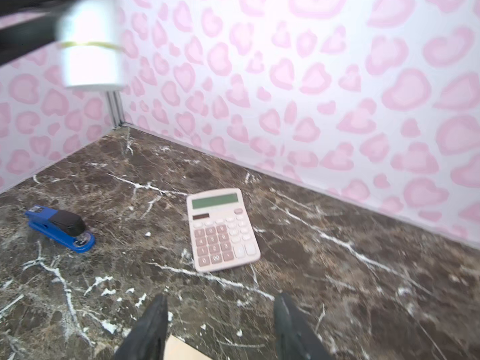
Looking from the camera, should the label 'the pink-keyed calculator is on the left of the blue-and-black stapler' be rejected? Yes
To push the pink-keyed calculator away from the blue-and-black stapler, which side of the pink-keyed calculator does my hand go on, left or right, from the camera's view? Left
